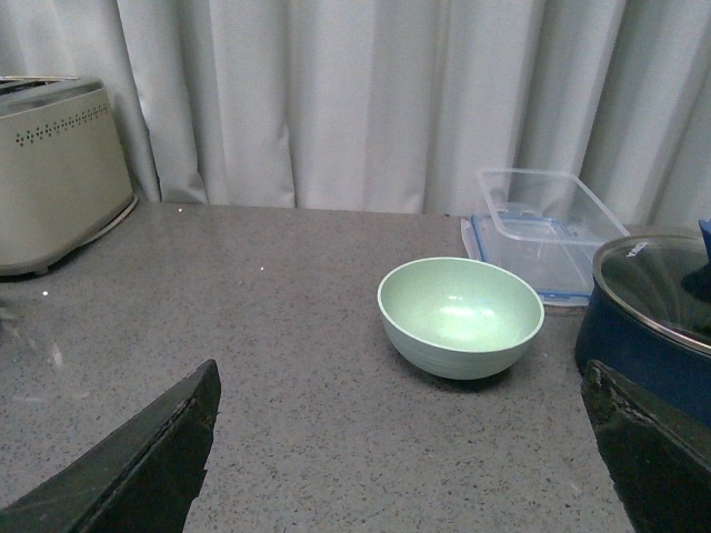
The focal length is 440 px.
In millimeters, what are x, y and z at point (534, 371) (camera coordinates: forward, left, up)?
(380, -154, -86)

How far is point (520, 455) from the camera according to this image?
307 millimetres

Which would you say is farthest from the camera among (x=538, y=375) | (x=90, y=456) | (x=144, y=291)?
(x=144, y=291)

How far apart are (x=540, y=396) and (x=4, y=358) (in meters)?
0.469

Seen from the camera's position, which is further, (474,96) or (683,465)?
(474,96)

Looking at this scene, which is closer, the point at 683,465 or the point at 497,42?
the point at 683,465

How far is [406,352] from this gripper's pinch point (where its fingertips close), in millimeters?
259

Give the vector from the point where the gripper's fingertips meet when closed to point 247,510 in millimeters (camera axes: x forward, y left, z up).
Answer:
(171, 75, -125)

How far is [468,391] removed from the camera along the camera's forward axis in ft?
1.179

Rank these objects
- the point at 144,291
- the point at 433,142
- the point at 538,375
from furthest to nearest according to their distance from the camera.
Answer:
the point at 433,142
the point at 144,291
the point at 538,375

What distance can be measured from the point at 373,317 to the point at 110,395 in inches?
9.49

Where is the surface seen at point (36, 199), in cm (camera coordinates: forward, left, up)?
(48.6, 35.5, 8.1)

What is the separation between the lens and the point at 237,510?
272mm

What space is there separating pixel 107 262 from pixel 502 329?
473 mm

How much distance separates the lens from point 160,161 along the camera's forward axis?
26.01 inches

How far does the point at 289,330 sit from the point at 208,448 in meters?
0.337

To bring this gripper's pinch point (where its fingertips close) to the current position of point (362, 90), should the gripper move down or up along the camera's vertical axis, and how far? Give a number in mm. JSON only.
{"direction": "up", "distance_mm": 262}

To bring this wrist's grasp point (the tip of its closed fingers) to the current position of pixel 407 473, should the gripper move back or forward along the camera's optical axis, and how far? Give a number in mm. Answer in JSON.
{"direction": "forward", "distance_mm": 194}

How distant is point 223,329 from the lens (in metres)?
0.431

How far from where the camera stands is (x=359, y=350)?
401 millimetres

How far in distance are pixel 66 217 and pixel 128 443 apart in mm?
564

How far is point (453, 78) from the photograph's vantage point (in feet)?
1.916

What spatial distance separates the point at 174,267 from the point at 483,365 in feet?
1.268

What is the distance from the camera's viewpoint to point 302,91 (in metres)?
0.599

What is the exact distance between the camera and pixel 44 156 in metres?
0.497

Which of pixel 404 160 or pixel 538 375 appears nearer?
pixel 538 375

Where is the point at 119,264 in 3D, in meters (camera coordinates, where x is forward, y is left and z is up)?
(0.544, 0.293, 0.009)
